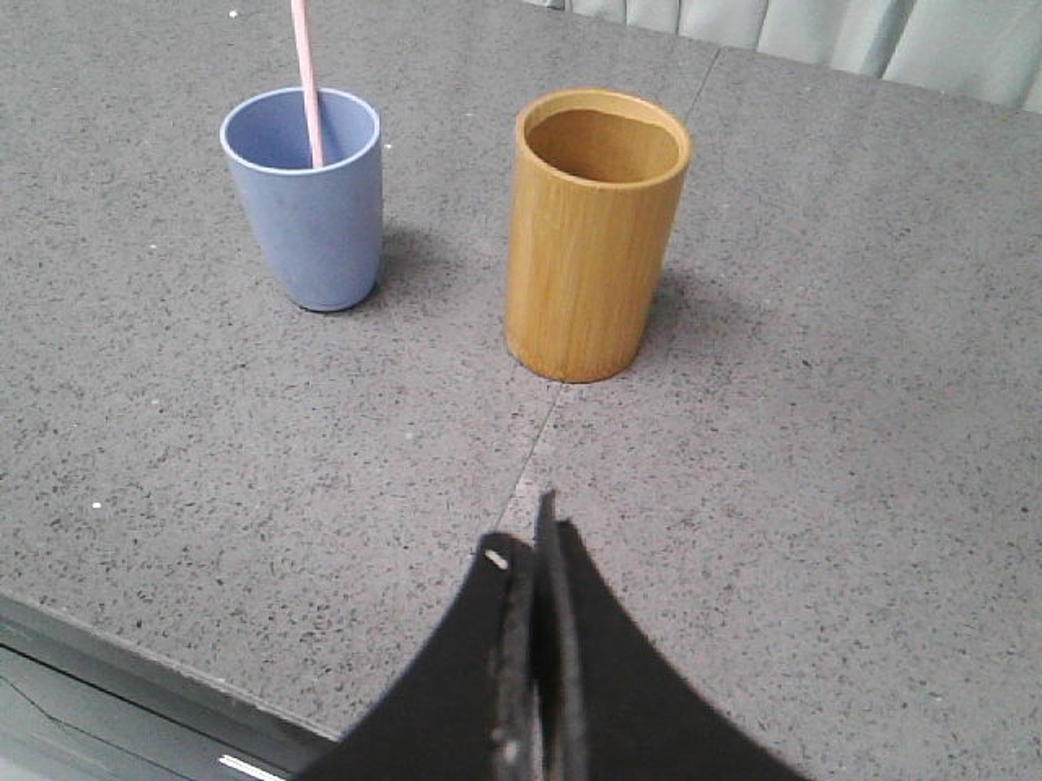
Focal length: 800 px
The camera defines the axes x right, y up, z backward. What's the position of the blue cup relative to it in cm?
(-10.0, 7.7, -40.3)
